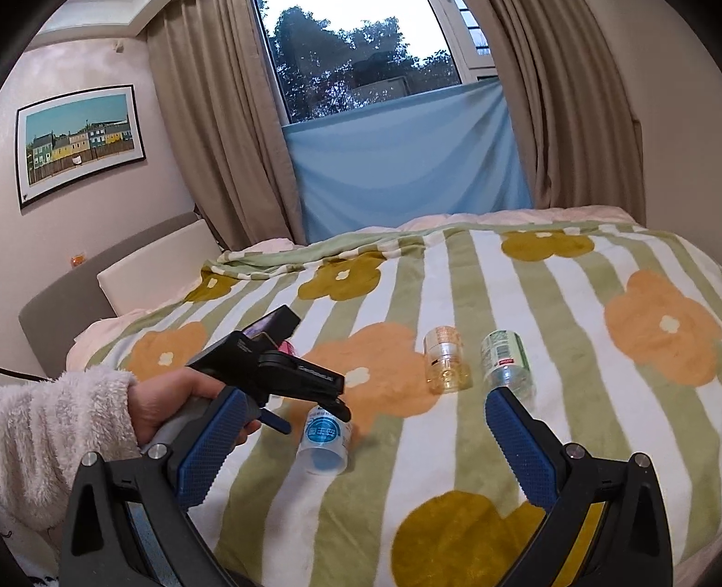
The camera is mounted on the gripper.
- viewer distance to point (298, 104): 44 inches
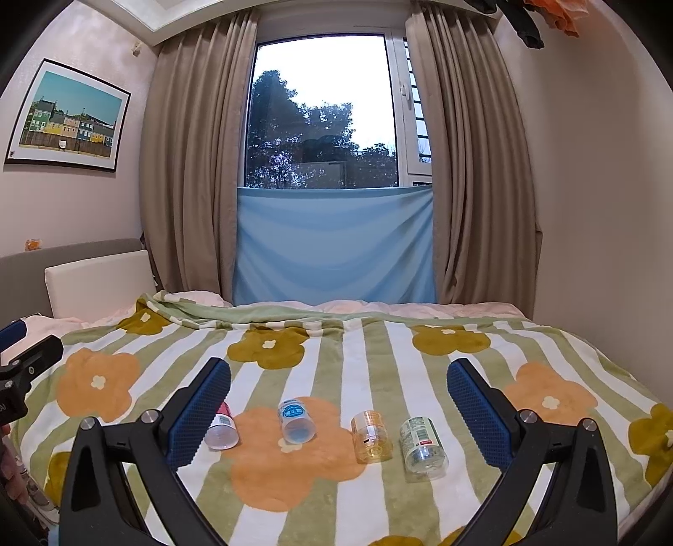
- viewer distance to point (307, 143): 47 inches
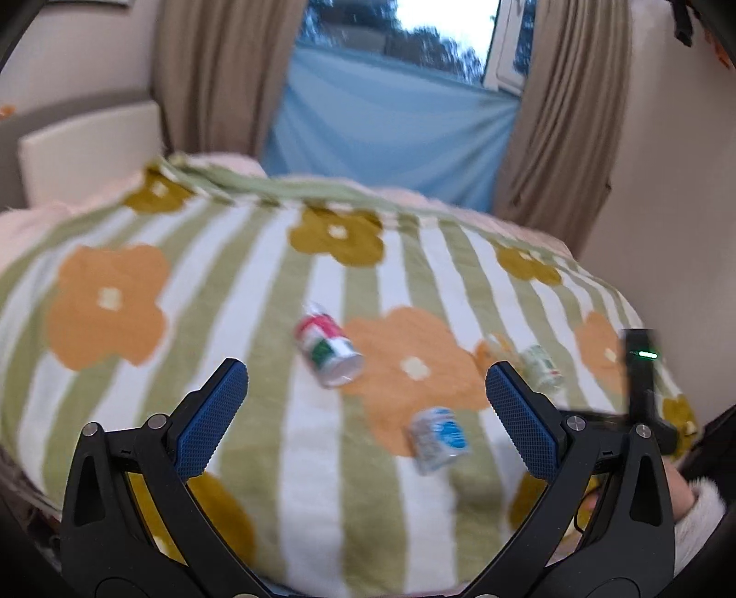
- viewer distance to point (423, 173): 46 inches
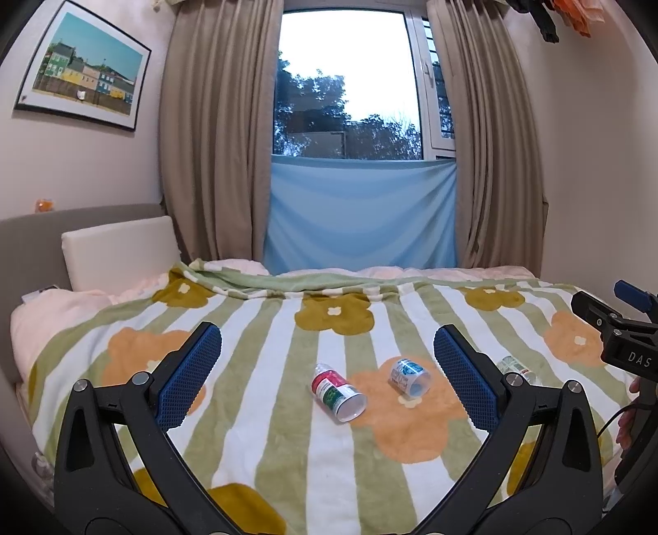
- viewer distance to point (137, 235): 33 inches
